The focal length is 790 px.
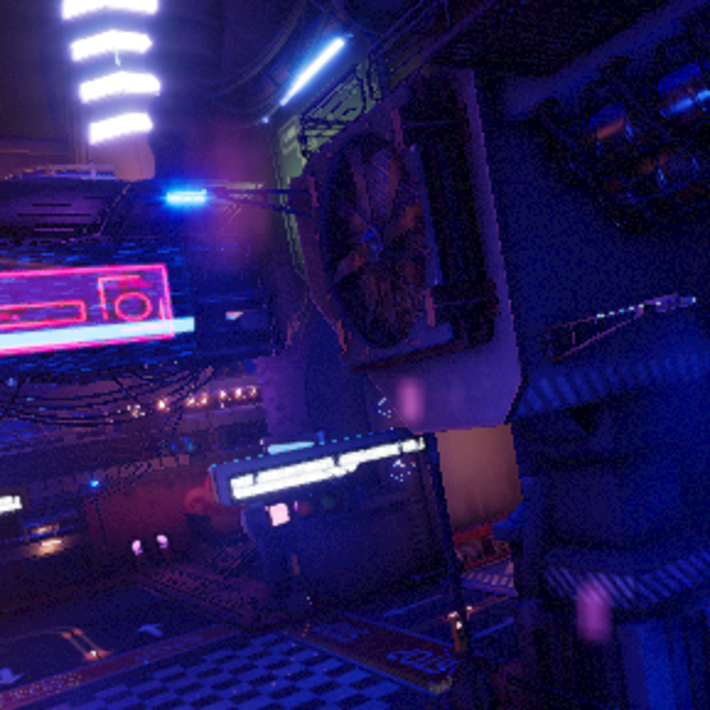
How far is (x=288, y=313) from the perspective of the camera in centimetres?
3343

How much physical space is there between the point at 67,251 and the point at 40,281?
1332mm

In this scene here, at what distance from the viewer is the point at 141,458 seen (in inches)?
2093

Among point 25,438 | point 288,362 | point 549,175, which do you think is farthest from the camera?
point 25,438

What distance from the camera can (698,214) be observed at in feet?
47.2

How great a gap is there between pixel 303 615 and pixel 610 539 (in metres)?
18.5

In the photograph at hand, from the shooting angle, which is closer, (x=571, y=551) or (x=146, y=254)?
(x=571, y=551)

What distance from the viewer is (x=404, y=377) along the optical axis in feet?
54.1

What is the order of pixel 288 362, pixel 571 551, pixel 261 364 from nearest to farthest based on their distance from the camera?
1. pixel 571 551
2. pixel 288 362
3. pixel 261 364

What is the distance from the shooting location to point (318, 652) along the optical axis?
26418 mm

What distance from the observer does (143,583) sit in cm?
4609

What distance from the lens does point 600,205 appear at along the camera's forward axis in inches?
573

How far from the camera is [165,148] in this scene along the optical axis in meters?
34.6

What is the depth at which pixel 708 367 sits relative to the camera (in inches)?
638

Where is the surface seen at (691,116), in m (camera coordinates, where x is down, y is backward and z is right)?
(-3.47, -11.72, 5.02)

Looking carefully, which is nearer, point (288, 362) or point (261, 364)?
point (288, 362)

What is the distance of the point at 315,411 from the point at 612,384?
1982cm

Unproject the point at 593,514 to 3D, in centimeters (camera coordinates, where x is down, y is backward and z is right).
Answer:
(343, -1601, 512)

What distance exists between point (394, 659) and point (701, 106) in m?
18.6

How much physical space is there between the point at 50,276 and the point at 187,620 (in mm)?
15671

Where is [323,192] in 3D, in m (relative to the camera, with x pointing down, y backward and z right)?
(-3.01, -16.43, -0.48)

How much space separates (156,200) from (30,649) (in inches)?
821

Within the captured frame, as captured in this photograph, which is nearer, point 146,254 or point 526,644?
point 526,644
